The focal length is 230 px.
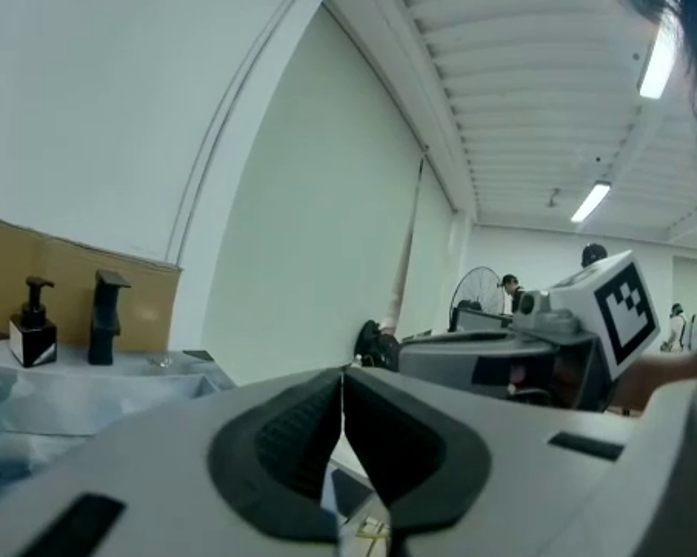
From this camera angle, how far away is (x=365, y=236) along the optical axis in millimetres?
1479

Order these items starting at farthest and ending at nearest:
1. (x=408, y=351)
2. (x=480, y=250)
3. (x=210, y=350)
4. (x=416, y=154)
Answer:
(x=480, y=250), (x=416, y=154), (x=210, y=350), (x=408, y=351)

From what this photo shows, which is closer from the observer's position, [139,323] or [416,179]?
[139,323]

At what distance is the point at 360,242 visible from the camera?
1.454 meters

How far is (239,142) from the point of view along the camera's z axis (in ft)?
1.729

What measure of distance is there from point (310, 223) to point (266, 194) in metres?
0.278

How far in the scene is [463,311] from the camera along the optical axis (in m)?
1.192

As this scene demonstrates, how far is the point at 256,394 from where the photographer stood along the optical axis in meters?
0.082

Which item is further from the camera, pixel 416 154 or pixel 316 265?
pixel 416 154

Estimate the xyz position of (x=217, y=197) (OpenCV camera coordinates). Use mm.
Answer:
(-335, -203, 520)

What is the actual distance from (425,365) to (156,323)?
574 mm

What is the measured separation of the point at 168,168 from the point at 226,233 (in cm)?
31.0

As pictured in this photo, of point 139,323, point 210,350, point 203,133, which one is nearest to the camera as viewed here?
point 139,323

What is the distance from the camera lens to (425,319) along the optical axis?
9.959ft

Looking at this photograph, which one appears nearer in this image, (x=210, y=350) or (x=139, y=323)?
(x=139, y=323)

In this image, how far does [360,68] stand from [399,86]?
442 mm

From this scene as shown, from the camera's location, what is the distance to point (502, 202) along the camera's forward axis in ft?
10.790

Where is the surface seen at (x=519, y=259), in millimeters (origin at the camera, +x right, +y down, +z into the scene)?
(2910, -274, 3455)

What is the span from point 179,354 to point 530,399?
636mm

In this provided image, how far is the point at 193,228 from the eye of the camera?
48.7 cm

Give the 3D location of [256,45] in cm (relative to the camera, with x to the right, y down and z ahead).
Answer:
(-28.7, -72.4, 48.4)

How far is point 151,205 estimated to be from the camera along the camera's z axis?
0.414 meters

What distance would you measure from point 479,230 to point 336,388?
451.4cm
